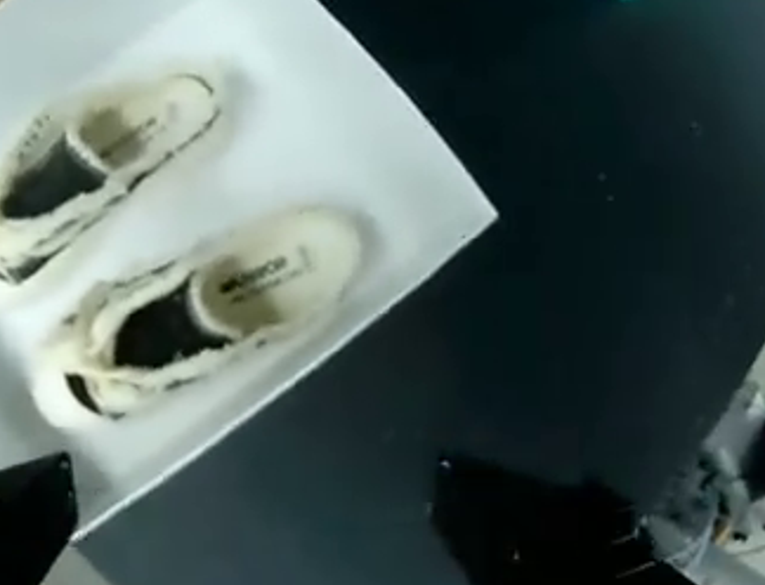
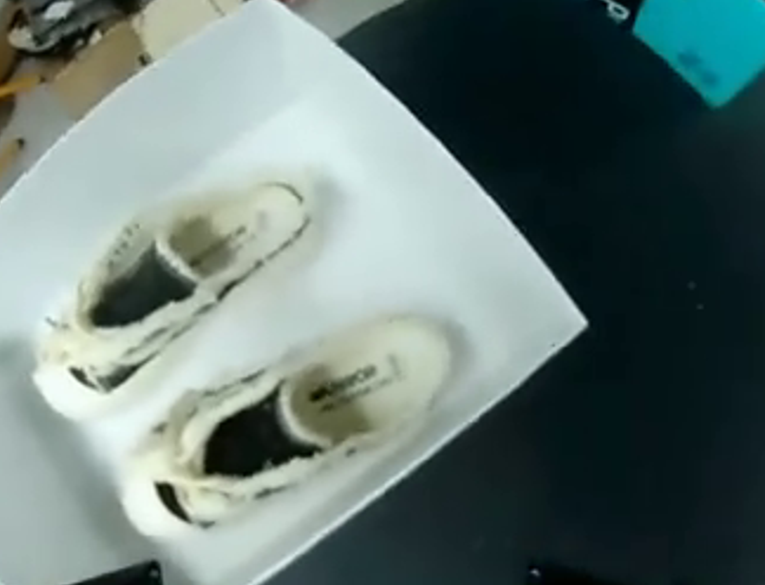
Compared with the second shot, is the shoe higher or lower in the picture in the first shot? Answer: Higher
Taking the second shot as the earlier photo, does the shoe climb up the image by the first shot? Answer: Yes
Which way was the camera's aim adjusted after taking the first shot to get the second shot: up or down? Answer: Up
